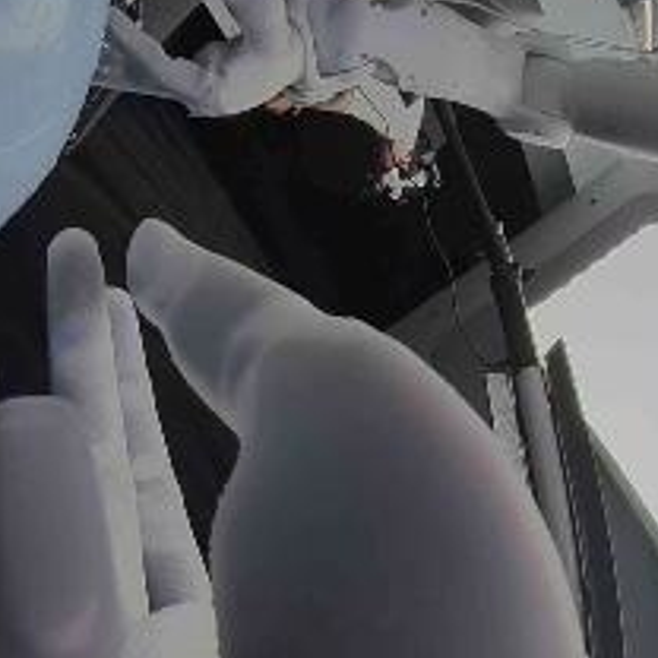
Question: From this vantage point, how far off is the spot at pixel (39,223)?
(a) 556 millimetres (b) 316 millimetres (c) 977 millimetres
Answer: c

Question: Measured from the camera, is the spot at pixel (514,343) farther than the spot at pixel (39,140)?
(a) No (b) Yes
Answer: b

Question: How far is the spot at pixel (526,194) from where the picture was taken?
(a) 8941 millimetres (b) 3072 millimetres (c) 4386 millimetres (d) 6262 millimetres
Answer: b

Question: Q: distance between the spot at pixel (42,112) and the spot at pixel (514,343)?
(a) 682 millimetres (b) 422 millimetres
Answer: a

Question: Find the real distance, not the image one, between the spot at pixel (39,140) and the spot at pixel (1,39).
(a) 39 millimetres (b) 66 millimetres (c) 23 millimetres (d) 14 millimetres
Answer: a

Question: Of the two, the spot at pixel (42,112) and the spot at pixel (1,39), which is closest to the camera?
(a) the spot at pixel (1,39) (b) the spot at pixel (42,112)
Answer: a

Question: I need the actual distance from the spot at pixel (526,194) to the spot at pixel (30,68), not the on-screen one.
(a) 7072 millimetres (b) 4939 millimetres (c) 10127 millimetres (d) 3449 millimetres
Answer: d

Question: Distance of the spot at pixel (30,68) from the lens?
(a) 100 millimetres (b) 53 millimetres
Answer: a

